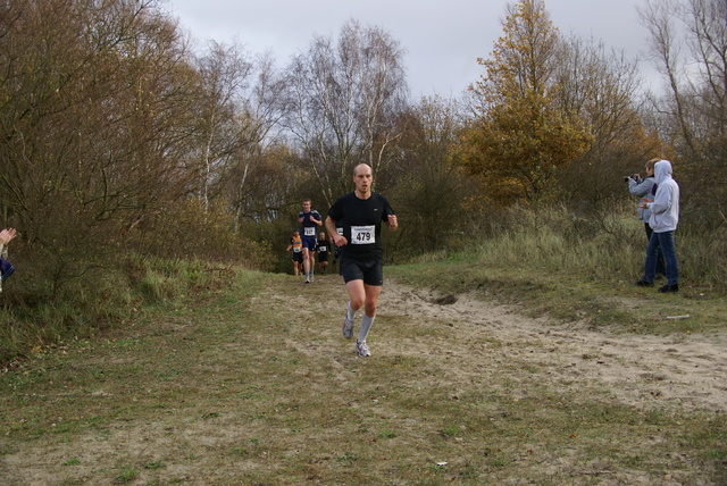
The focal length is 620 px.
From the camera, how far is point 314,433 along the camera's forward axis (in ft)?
15.2

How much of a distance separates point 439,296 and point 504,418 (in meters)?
8.34

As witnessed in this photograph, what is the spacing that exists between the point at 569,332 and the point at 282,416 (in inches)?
198

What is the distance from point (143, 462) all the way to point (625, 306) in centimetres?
734

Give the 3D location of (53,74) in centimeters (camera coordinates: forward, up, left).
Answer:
(967, 262, 481)

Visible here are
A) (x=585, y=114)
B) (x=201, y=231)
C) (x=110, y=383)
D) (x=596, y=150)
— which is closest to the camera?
(x=110, y=383)

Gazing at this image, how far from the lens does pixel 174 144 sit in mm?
13703

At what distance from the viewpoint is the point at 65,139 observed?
10.0m

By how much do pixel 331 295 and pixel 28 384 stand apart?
6.91 m

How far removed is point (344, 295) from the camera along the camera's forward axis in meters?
13.1

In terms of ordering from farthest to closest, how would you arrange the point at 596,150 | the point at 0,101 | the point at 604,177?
1. the point at 596,150
2. the point at 604,177
3. the point at 0,101

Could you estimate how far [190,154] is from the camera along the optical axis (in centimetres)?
1772

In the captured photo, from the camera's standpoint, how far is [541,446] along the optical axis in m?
4.07

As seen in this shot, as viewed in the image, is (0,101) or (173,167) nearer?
(0,101)

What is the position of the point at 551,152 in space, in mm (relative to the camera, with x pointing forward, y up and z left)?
(22906, 3321, -6913)

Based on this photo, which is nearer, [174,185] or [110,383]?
[110,383]

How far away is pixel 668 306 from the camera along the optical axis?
8.82m

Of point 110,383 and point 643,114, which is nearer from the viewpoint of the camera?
point 110,383

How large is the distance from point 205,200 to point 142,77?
8.78 metres

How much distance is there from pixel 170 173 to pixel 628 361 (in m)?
10.00

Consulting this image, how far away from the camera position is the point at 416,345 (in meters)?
7.94

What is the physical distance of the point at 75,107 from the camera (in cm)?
995

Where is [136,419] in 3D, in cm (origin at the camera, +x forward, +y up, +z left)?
(518, -147, 188)
